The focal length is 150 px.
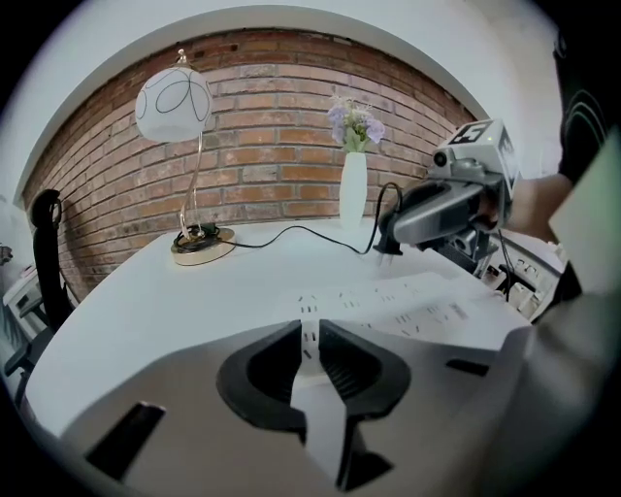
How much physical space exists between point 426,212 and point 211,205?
547mm

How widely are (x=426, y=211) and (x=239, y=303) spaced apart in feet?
0.745

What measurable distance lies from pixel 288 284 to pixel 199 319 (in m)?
0.127

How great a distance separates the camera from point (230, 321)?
14.7 centimetres

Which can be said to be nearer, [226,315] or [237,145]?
[226,315]

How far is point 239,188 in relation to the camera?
0.425 m

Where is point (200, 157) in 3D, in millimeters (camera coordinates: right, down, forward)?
(-261, -217, 266)

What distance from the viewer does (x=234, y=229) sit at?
0.427 m

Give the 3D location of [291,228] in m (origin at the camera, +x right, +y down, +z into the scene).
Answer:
(-0.056, -0.061, 0.430)

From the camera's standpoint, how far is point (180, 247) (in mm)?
239

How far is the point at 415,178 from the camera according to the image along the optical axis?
21.25 inches

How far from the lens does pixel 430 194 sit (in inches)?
5.61

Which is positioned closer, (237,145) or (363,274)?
(363,274)

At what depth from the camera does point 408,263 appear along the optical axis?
0.258m

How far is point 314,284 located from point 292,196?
1.178 ft

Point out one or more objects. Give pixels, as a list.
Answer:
- lamp (175, 106)

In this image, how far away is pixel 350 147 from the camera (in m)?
0.326
